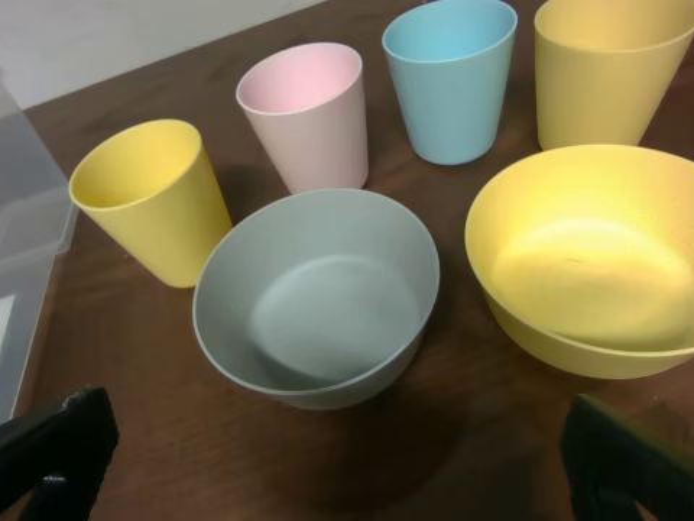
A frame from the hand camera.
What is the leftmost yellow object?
It is a yellow cup.
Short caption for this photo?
Pastel cups and bowls on a brown table
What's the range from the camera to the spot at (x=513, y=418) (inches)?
8.1
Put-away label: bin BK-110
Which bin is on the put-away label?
The label gives bin BK-110.
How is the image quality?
The image is a little soft, but the objects are easy to make out.
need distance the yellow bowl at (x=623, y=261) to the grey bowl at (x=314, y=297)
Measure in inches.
6.5
